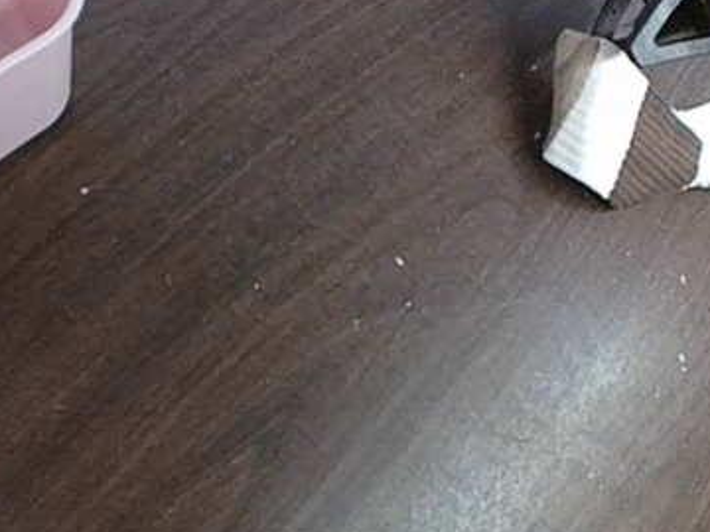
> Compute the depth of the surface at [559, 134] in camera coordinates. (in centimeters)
35.0 cm
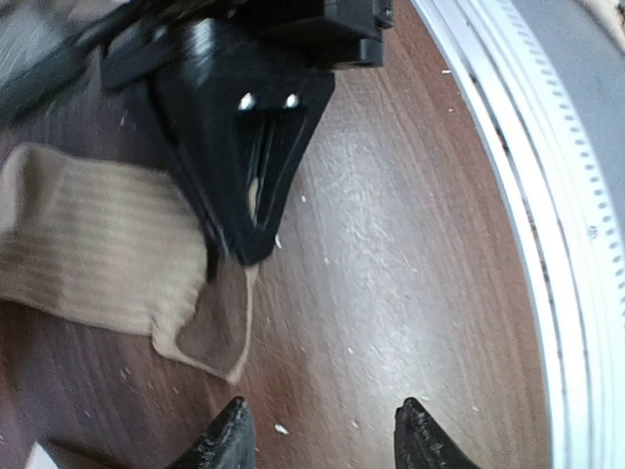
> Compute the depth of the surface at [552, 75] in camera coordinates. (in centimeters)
21.5 cm
